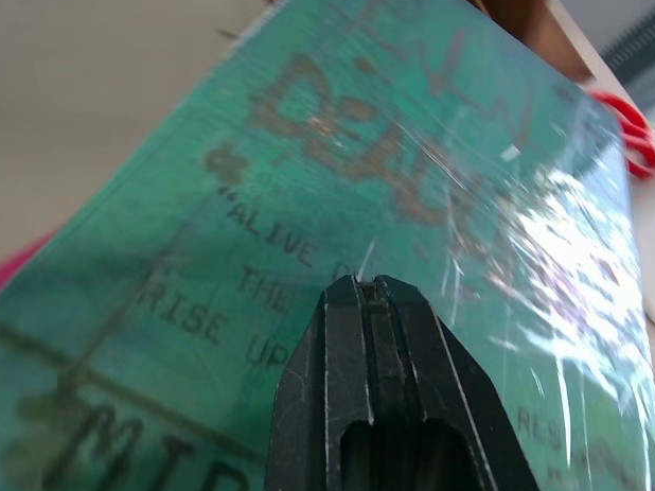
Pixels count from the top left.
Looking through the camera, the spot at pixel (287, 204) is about 107 millimeters away.
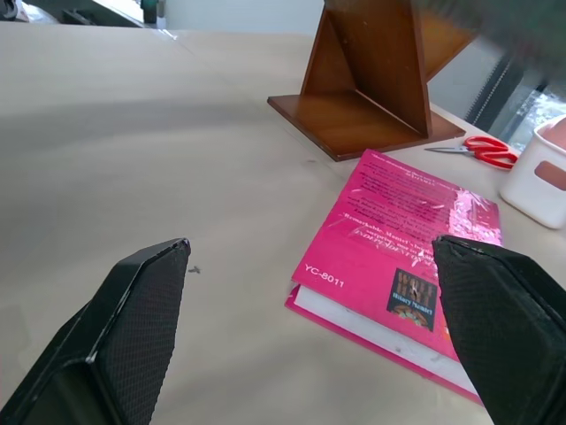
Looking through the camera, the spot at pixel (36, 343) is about 185 millimeters away.
